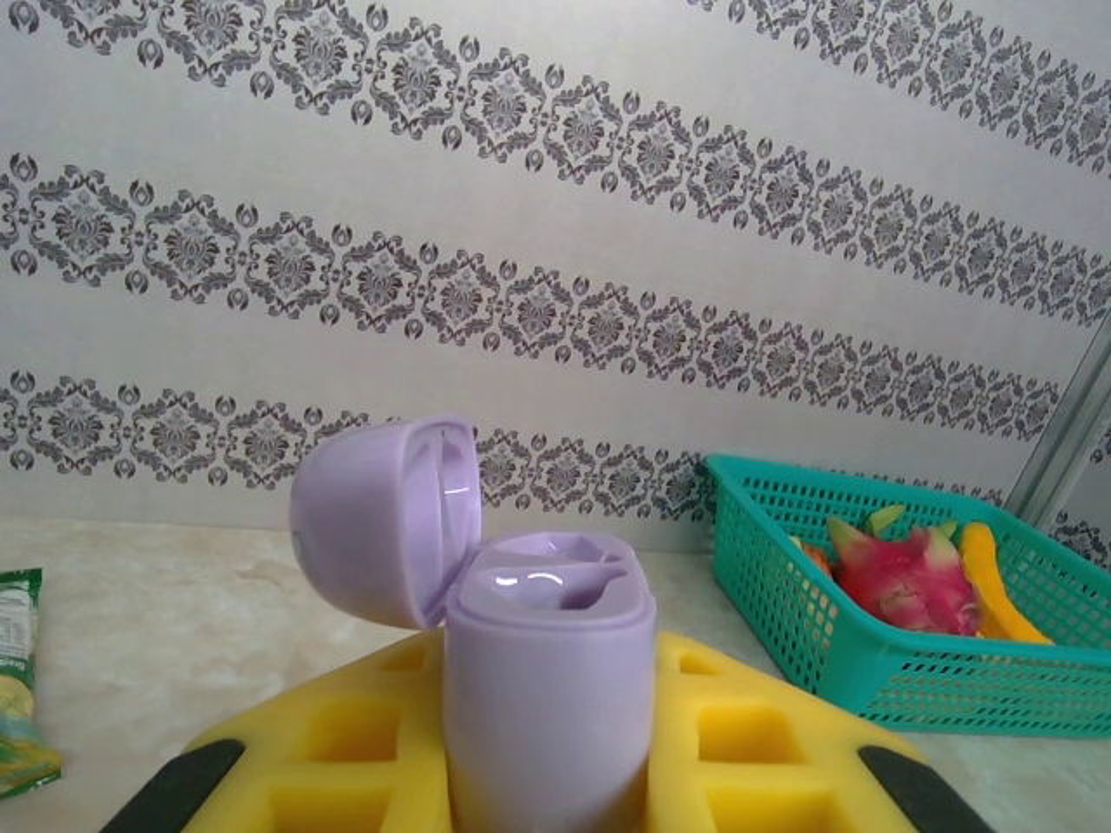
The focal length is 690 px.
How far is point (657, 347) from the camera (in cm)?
57.0
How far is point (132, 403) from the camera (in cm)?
46.0
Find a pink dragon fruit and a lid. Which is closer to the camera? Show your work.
Pink dragon fruit: at (908, 582), depth ≈ 52.0 cm
Lid: at (387, 495), depth ≈ 6.7 cm
Depths: 6.7 < 52.0
Closer to the camera: lid
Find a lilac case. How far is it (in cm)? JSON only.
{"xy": [518, 611], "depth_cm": 6.2}
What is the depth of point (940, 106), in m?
0.56
